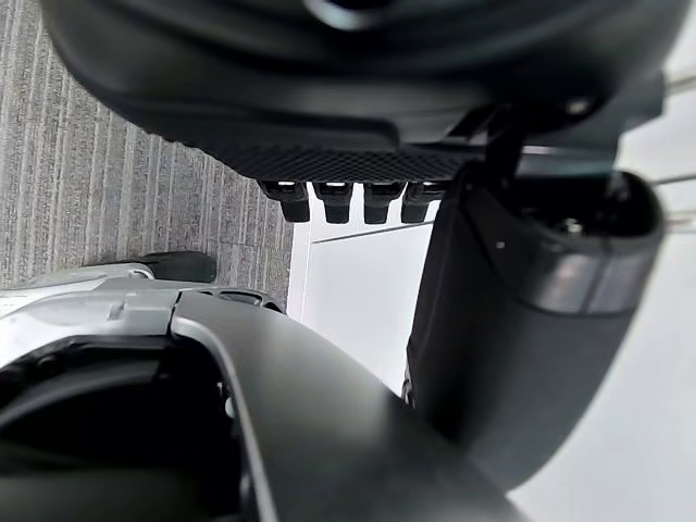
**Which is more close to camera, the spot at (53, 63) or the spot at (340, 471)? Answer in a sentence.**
Of the spot at (340, 471) and the spot at (53, 63), the one nearer the lens is the spot at (340, 471).

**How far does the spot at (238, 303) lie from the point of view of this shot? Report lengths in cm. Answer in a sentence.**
In this image, the depth of the spot at (238, 303) is roughly 9.3 centimeters.

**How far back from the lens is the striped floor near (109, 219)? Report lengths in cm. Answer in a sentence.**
Seen from the camera, the striped floor near (109, 219) lies at a depth of 51.7 centimeters.

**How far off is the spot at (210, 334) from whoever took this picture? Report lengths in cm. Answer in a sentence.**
Looking through the camera, the spot at (210, 334) is about 7.4 centimeters away.

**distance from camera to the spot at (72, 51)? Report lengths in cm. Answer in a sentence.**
The picture puts the spot at (72, 51) at a depth of 4.6 centimeters.

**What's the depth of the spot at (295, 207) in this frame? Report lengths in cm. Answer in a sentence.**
In this image, the depth of the spot at (295, 207) is roughly 14.2 centimeters.

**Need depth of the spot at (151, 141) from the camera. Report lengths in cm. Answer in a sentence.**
The estimated depth of the spot at (151, 141) from the camera is 54.2 centimeters.

